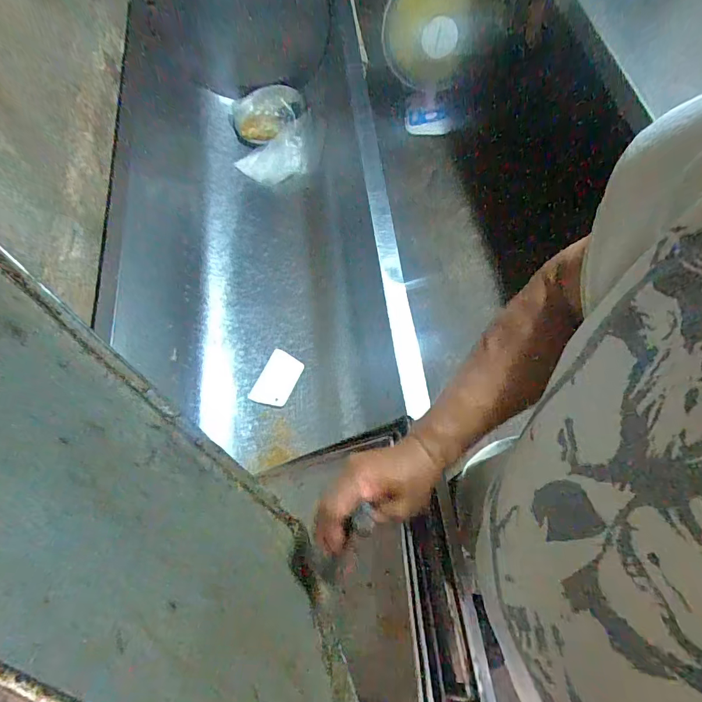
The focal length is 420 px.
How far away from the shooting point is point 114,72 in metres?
0.928

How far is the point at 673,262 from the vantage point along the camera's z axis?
20.6cm

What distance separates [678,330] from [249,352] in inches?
33.53

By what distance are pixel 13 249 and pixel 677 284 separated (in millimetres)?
799

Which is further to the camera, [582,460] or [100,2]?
[100,2]

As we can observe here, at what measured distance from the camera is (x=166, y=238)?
37.93 inches

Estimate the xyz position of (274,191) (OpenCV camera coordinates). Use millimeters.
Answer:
(-209, -435, 1132)

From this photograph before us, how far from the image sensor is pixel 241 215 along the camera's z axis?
1.102 m

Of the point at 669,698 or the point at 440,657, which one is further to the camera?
the point at 440,657

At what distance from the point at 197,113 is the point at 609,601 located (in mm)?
1229

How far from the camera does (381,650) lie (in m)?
0.456

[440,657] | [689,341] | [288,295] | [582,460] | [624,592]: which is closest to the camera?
[689,341]

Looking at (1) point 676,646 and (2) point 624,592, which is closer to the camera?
(1) point 676,646

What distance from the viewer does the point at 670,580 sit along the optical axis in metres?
0.193

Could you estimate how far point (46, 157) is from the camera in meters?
0.670

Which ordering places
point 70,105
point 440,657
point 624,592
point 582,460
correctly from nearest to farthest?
point 624,592 → point 582,460 → point 440,657 → point 70,105

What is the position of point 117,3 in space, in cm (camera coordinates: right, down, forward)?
(-45.9, -68.4, 81.7)

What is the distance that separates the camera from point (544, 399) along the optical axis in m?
0.334

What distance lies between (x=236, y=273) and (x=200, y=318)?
0.478ft

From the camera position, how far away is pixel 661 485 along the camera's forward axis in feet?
0.637

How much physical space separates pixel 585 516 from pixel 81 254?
812 millimetres

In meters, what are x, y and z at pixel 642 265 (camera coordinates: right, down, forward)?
(0.159, -0.046, 0.226)

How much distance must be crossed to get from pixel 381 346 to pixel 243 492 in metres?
0.485
